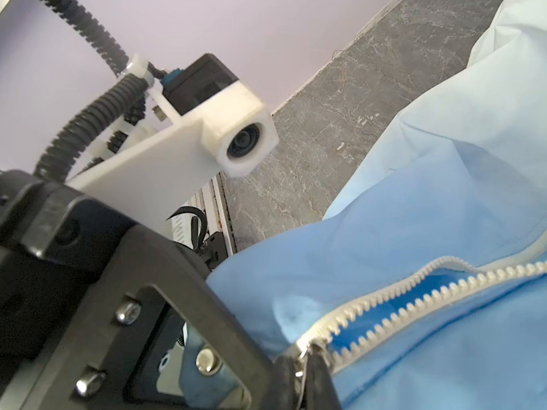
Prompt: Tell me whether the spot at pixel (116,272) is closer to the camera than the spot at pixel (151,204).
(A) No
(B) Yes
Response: B

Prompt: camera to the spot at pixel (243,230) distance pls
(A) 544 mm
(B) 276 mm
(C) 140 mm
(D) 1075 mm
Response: A

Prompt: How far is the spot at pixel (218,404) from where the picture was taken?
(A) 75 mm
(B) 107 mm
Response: B

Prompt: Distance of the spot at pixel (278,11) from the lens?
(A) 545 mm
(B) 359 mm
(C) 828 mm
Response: A

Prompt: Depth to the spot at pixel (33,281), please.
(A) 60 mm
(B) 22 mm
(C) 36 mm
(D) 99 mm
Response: D

